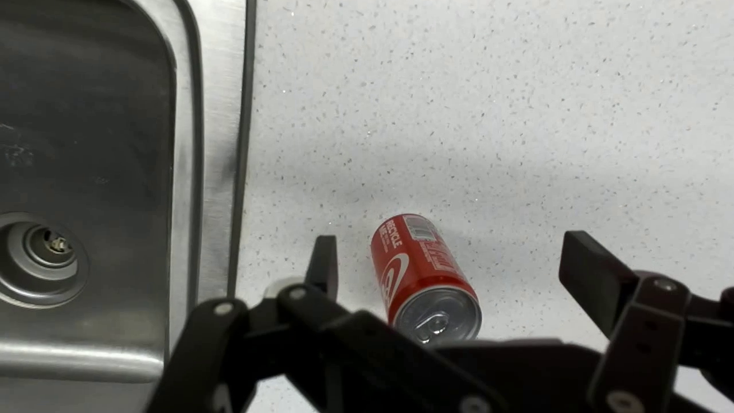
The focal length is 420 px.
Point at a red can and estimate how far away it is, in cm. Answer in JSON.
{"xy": [416, 258], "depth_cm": 26.8}
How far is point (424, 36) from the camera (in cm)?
28.4
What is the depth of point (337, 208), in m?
0.324
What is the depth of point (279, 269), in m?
0.335
